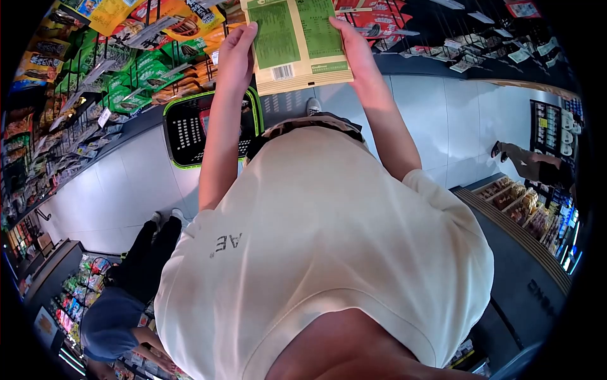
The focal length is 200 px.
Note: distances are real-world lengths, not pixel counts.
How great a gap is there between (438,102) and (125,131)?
102.68 inches

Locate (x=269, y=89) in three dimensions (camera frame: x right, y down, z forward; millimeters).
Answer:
(-38, -139, 279)

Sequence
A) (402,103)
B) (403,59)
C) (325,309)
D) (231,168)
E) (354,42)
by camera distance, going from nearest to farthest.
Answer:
(325,309), (354,42), (231,168), (403,59), (402,103)

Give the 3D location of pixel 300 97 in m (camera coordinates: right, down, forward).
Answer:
(0.048, -0.542, 1.219)

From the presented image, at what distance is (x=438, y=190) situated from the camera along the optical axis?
209 millimetres

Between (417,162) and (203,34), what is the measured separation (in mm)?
660

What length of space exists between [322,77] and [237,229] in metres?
0.24

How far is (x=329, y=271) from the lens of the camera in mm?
142

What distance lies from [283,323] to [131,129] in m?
1.86

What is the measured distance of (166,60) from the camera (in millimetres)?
559

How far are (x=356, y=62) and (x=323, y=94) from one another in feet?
3.47

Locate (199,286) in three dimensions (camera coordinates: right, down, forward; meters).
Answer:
(-0.091, 0.105, 0.152)

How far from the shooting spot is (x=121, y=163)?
1.33 m

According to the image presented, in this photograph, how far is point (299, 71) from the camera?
26.5cm

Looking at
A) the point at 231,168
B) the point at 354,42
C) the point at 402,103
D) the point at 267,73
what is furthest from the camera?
the point at 402,103

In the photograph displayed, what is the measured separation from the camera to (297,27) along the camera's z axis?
22.5 centimetres

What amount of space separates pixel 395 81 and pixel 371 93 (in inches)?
48.81

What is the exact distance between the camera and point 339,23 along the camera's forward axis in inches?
8.24

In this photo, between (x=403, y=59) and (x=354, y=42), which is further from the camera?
(x=403, y=59)

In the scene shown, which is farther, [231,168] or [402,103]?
[402,103]

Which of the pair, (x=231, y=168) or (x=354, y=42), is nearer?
(x=354, y=42)

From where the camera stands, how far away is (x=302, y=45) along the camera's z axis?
0.783ft

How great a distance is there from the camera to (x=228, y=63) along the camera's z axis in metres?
0.24
